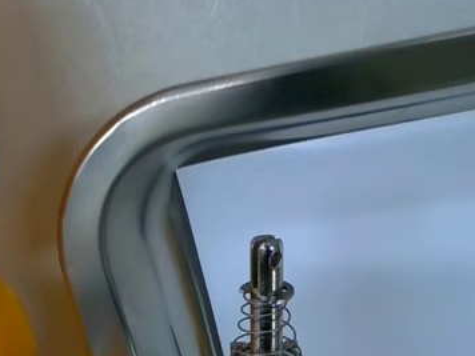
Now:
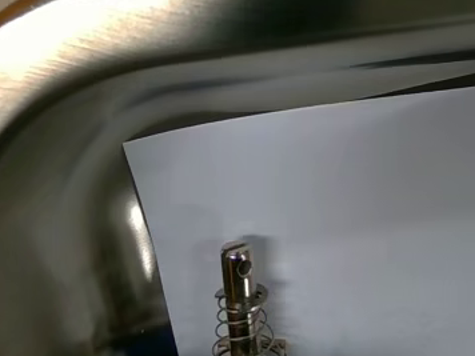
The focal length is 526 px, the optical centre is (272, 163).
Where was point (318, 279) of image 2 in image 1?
[297, 250]
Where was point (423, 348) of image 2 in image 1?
[369, 293]
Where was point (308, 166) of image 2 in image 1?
[286, 179]
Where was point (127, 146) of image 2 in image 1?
[178, 171]
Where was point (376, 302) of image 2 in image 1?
[336, 263]
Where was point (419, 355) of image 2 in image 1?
[367, 298]
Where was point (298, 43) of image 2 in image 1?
[265, 120]
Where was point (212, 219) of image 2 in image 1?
[229, 215]
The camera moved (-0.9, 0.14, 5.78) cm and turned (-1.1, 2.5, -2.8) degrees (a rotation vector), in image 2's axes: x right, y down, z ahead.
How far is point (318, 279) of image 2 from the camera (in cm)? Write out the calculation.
Same point in image 1: (297, 250)
Lens distortion: small
With the camera's turn undone = (297, 250) rotated by (1.1, -2.5, 2.8) degrees = (270, 240)
Disparity in x = 270 - 318 = -48 px
Pixels from centre = 270 - 272 = -2 px
Depth = (focal length × move right - pixels from centre × move ahead) / disparity = (526 × (-0.9) - (-2) × 5.78) / (-48) = (-473.4 - (-11.56)) / (-48) = -461.84 / (-48) = 9.6 cm
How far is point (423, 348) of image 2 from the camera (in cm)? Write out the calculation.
Same point in image 1: (369, 293)
Lens distortion: small
With the camera's turn undone = (369, 293) rotated by (1.1, -2.5, 2.8) degrees = (339, 285)
Disparity in x = 339 - 423 = -84 px
Pixels from centre = 339 - 272 = 67 px
Depth = (focal length × move right - pixels from centre × move ahead) / disparity = (526 × (-0.9) - 67 × 5.78) / (-84) = (-473.4 - 387.26) / (-84) = -860.66 / (-84) = 10.2 cm
